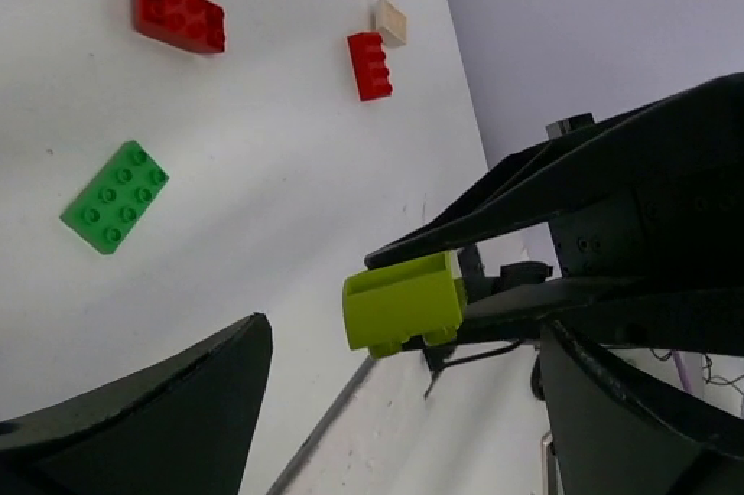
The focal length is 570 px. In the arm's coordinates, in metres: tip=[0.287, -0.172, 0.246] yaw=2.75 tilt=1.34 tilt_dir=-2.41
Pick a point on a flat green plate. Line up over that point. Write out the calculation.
Flat green plate: pixel (114, 196)
Spot straight below the gripper: (350, 328)
Gap right in the picture ≈ 0.055 m (measured parallel to the ground, though from here the point appears left of the landing spot)
Gap up in the picture ≈ 0.083 m
Picture right, in the arm's axes = (cos(yaw), sin(yaw)) = (cos(2.75), sin(2.75)) = (-0.924, 0.382)
Picture up, in the arm's axes = (-sin(yaw), cos(yaw)) = (-0.382, -0.924)
Move = gap right × picture right + gap up × picture up = 0.055 × (-0.924, 0.382) + 0.083 × (-0.382, -0.924) = (-0.083, -0.056) m
Goal = tip + move = (0.287, -0.172) + (-0.083, -0.056) = (0.204, -0.228) m
Distance to move = √((-0.083)² + (-0.056)²) = 0.100 m
Lined up already (within 0.02 m)? 0.100 ≥ 0.02, so no
